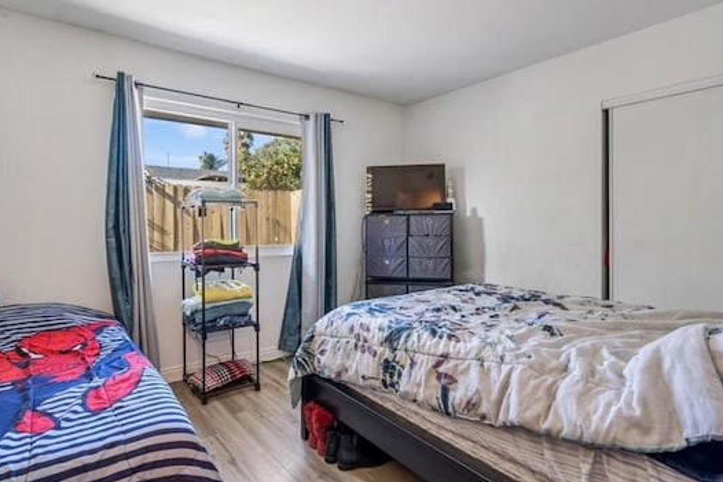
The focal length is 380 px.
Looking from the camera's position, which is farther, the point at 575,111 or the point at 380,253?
the point at 380,253

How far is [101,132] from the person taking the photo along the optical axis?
2516mm

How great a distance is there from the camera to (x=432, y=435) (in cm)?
155

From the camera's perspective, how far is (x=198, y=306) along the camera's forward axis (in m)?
2.69

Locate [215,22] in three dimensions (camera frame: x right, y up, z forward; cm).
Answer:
(-97, 144, 241)

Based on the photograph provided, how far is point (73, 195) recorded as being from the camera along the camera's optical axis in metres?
2.43

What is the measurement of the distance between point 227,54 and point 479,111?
7.61 feet

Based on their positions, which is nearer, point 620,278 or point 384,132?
point 620,278

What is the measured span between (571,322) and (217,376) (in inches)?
89.9

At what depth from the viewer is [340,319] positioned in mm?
2082

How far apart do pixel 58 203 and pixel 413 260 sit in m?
2.76

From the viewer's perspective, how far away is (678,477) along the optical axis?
989 mm

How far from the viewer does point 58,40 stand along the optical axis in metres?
2.33

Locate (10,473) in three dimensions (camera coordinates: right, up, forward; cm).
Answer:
(-84, -55, 88)

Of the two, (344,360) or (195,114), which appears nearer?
(344,360)

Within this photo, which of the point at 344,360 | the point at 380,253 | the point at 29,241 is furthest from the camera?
the point at 380,253

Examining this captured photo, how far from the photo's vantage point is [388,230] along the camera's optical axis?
365cm

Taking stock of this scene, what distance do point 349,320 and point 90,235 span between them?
6.23 ft

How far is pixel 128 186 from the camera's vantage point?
2521 millimetres

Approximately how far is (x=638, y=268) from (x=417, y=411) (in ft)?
6.99

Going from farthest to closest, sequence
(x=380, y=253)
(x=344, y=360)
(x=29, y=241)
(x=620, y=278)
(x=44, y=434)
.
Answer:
(x=380, y=253) > (x=620, y=278) > (x=29, y=241) > (x=344, y=360) > (x=44, y=434)

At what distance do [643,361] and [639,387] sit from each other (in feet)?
0.37

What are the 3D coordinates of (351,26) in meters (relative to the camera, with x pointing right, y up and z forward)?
(-0.08, 1.45, 2.54)
